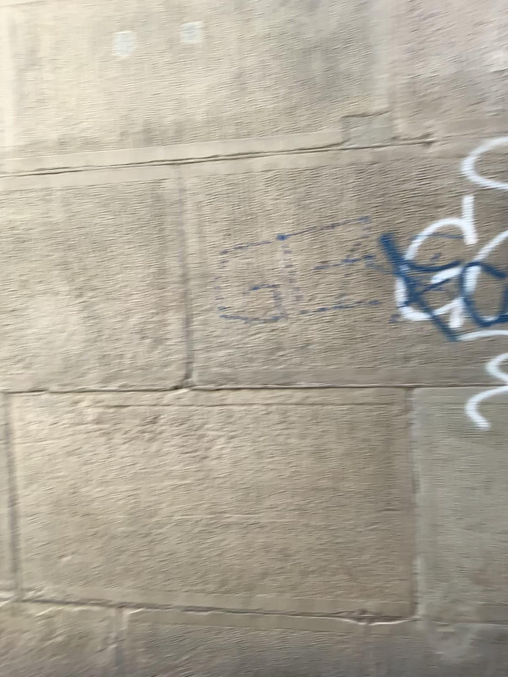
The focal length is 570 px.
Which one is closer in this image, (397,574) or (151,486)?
(397,574)

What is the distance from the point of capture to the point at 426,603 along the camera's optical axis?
215 cm

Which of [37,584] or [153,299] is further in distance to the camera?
[37,584]

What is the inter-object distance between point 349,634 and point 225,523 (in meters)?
0.64

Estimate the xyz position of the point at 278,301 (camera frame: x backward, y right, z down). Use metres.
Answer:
(-2.19, 0.09, -0.14)

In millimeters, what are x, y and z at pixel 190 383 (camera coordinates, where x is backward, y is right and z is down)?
(-2273, -260, 189)

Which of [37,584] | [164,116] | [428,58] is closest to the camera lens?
[428,58]

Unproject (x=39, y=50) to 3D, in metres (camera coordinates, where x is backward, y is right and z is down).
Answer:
(-2.29, -0.87, -1.16)

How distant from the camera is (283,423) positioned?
221 centimetres

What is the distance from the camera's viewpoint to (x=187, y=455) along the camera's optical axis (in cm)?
229

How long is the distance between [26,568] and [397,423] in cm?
169

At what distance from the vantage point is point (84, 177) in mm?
2285

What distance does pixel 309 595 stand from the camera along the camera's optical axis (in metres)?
2.23

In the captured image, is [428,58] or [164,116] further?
[164,116]

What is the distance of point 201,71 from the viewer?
2184 millimetres

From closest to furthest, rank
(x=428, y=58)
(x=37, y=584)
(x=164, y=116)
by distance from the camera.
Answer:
(x=428, y=58), (x=164, y=116), (x=37, y=584)

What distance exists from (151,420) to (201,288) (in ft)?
1.90

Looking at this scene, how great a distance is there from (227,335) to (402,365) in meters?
0.68

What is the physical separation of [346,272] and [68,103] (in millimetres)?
1311

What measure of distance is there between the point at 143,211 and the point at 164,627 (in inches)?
67.1

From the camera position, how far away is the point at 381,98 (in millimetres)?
2080

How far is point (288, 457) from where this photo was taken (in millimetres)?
2213

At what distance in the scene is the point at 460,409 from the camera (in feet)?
6.86
